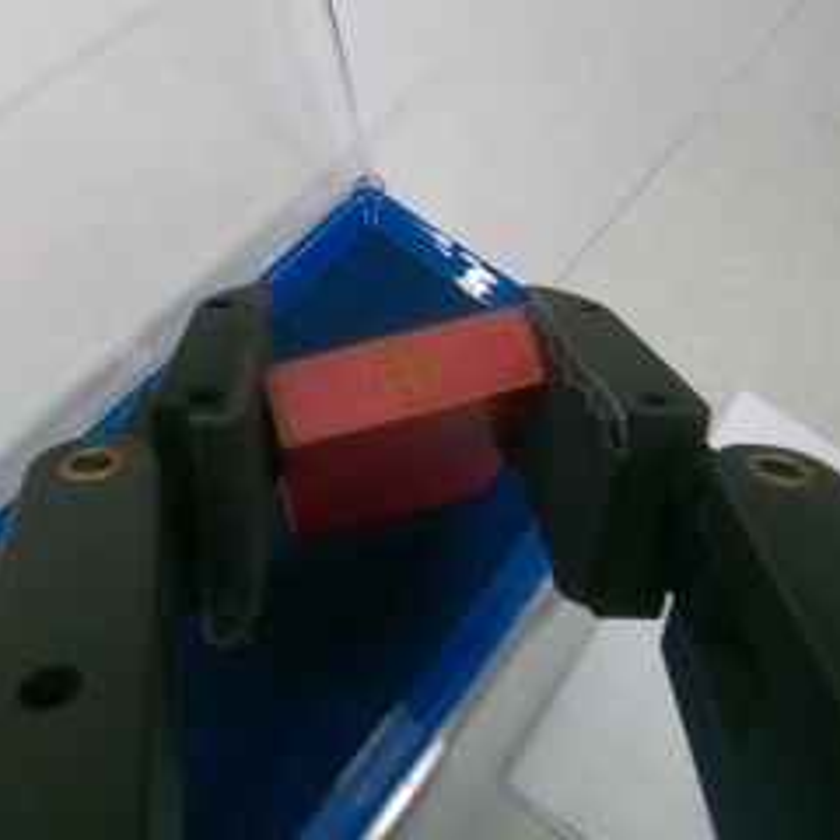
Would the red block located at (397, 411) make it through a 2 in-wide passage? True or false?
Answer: True.
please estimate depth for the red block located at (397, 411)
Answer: Approximately 0.10 m.
